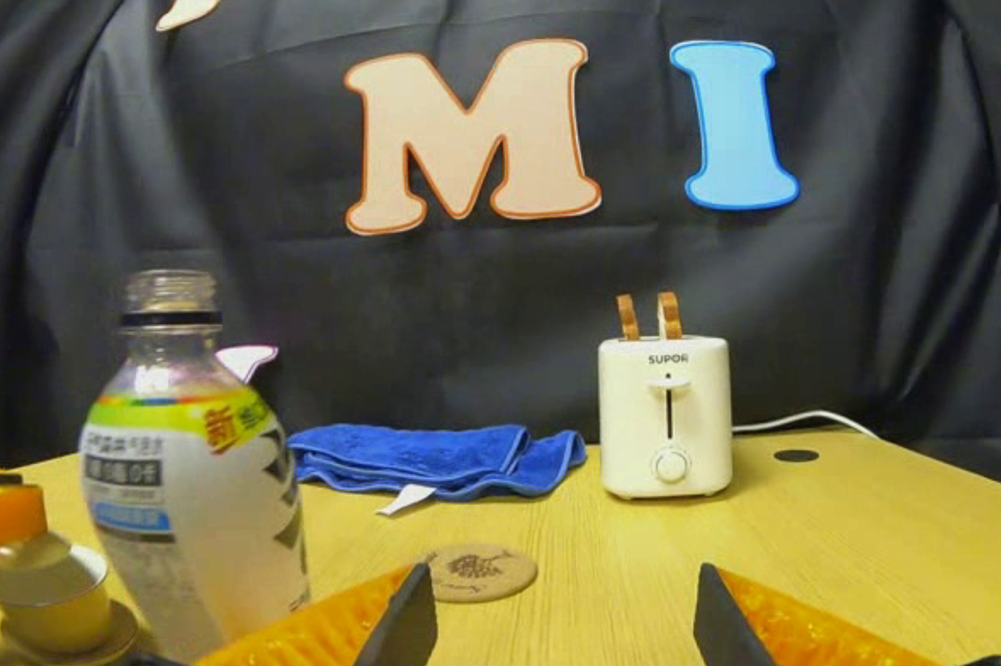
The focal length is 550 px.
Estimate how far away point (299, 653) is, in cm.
8.8
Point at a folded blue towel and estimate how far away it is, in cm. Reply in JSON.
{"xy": [432, 457], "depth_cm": 59.4}
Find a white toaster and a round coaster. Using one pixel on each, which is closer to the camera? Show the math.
White toaster: pixel (665, 413), depth ≈ 49.5 cm
Round coaster: pixel (480, 571), depth ≈ 35.1 cm
Compare the depths: 35.1 < 49.5
Answer: round coaster
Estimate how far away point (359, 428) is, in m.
0.70
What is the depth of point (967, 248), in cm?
70.3
